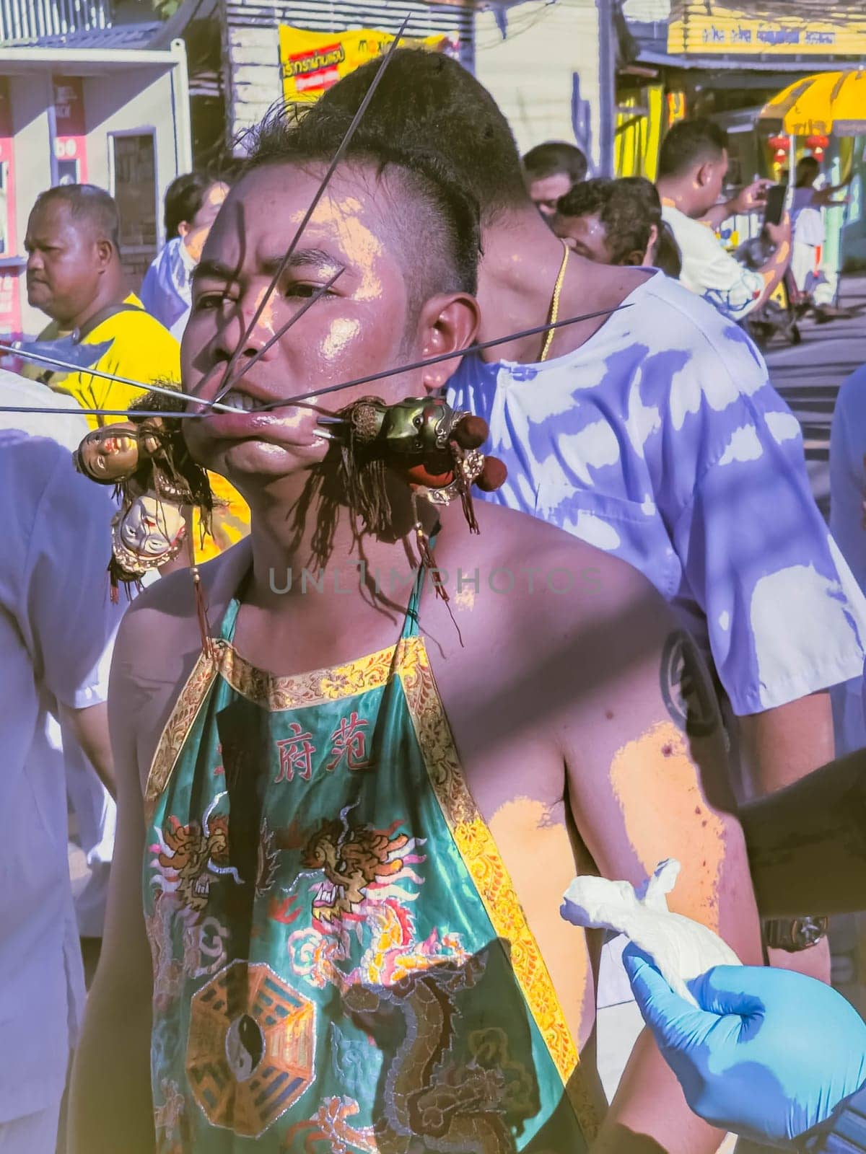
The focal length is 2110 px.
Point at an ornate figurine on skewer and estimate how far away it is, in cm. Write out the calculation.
Position in the image: (146, 488)
Opposite edges: (138, 586), (143, 398)
Span in the image = sqrt((143 - 138)^2 + (586 - 398)^2) = 188 px
Actual span ≈ 14.7 cm
Distance = focal length * actual span / span in the image = 2110 * 14.7 / 188 = 165.0 cm
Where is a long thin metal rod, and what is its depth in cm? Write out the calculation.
Position in the image: (311, 207)
Opposite edges: (217, 397), (408, 13)
Span in the image = sqrt((408 - 217)^2 + (397 - 13)^2) = 429 px
Actual span ≈ 31.7 cm
Distance = focal length * actual span / span in the image = 2110 * 31.7 / 429 = 155.9 cm
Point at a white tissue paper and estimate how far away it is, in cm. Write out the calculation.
Position in the image: (650, 925)
Opposite edges: (574, 881), (738, 963)
Span in the image = sqrt((738 - 574)^2 + (963 - 881)^2) = 183 px
Actual span ≈ 12.4 cm
Distance = focal length * actual span / span in the image = 2110 * 12.4 / 183 = 143.0 cm
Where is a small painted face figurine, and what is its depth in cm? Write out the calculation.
Position in the image: (150, 530)
Opposite edges: (134, 499), (167, 561)
Span in the image = sqrt((167 - 134)^2 + (561 - 499)^2) = 70 px
Actual span ≈ 5.5 cm
Distance = focal length * actual span / span in the image = 2110 * 5.5 / 70 = 165.8 cm
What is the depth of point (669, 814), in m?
1.505
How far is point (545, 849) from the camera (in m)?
1.526
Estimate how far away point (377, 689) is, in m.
1.573
